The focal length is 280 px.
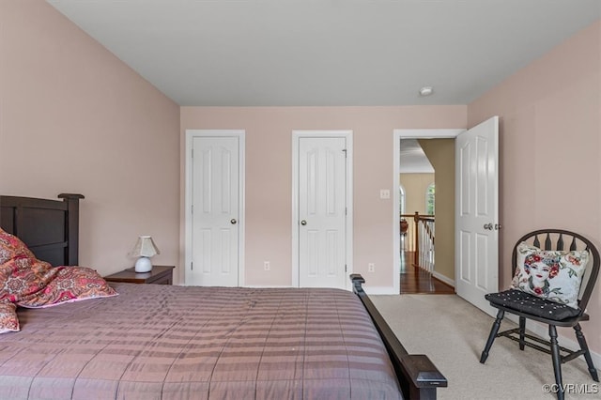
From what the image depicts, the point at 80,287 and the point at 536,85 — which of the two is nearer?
the point at 80,287

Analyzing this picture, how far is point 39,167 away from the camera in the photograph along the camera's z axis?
1.75m

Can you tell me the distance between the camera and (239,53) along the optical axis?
236cm

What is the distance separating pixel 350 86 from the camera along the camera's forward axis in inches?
118

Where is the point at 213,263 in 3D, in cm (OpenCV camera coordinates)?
(-112, 82, 366)

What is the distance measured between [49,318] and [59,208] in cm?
89

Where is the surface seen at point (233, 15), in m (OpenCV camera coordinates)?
(-0.45, -1.23, 1.89)

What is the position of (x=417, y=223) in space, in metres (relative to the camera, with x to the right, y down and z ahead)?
(2.18, 0.43, 5.29)

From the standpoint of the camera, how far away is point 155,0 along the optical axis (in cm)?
175

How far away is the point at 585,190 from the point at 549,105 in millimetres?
760

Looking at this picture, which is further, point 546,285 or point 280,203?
point 280,203

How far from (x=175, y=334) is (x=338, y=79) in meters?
2.59

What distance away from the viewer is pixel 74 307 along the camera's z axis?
133 centimetres

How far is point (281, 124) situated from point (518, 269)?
9.31 feet

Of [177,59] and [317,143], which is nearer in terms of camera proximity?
[177,59]

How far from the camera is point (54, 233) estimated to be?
1.77 m

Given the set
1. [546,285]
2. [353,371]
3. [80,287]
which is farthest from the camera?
[546,285]

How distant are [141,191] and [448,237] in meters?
4.06

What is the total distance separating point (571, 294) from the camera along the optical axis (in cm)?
181

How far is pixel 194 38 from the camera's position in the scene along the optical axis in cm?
215

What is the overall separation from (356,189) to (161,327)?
286cm

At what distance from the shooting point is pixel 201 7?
1819mm

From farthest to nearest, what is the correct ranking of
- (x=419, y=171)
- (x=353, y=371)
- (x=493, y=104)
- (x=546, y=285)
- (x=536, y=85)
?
1. (x=419, y=171)
2. (x=493, y=104)
3. (x=536, y=85)
4. (x=546, y=285)
5. (x=353, y=371)
